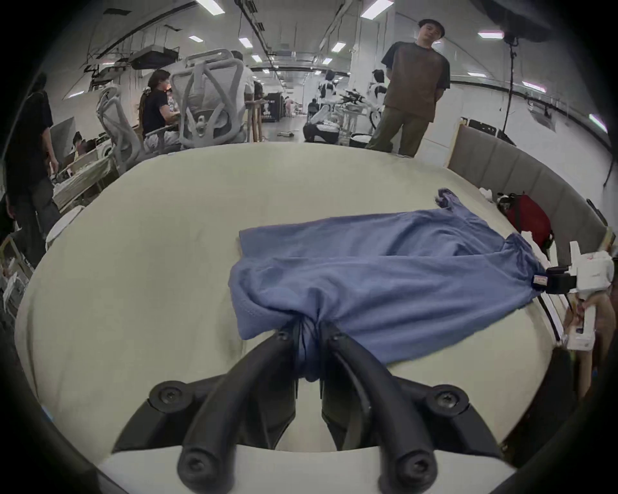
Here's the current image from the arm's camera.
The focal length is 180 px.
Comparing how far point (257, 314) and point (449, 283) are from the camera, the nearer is point (257, 314).
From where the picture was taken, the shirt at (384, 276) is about 0.176 metres away.
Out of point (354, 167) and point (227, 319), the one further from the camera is point (354, 167).
